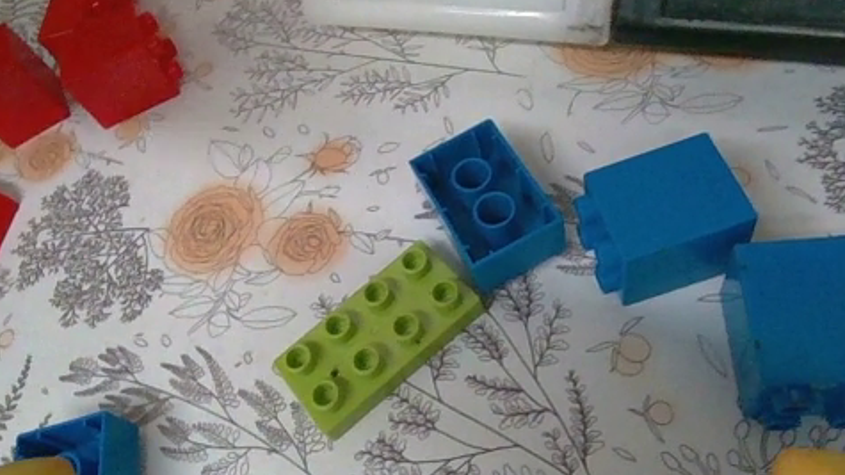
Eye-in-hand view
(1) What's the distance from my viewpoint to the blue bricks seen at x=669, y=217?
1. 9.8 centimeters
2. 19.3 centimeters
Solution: 2
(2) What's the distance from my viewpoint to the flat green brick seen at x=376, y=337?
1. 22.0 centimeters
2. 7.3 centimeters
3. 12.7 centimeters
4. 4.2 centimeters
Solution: 1
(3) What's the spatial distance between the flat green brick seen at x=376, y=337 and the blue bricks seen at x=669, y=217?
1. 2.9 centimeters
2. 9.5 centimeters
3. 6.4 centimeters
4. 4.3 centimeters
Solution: 2
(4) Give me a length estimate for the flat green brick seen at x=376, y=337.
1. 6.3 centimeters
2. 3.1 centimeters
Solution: 1
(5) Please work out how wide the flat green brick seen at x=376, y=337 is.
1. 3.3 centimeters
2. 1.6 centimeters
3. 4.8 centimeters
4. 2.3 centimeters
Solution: 1
